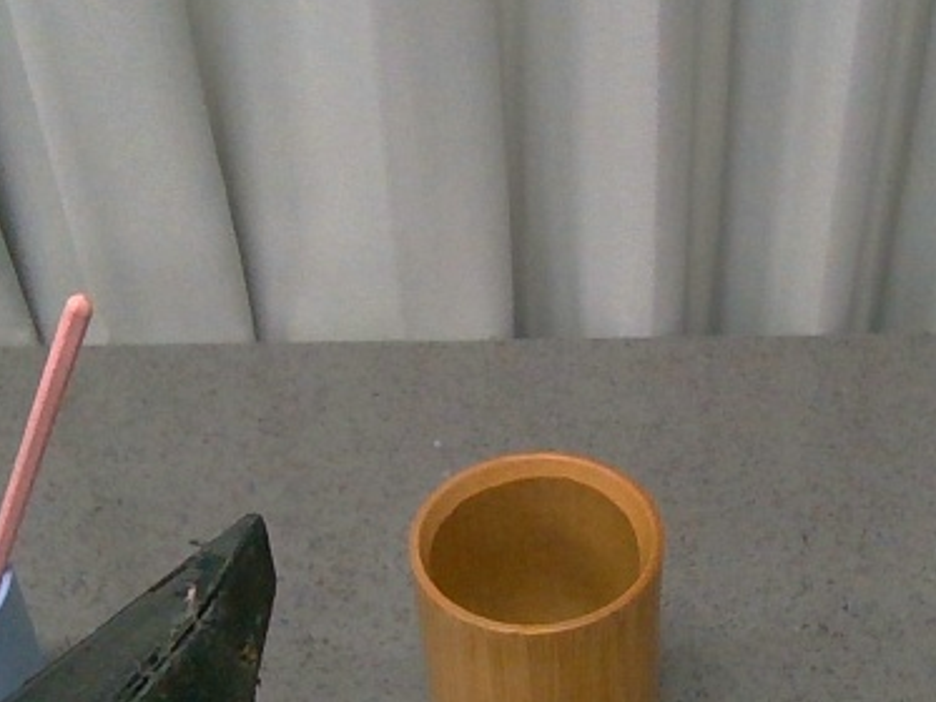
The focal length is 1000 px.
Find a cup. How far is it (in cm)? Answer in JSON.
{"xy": [538, 550], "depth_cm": 35.8}
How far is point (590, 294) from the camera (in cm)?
66.9
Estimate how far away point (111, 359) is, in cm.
63.3
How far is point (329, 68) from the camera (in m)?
0.566
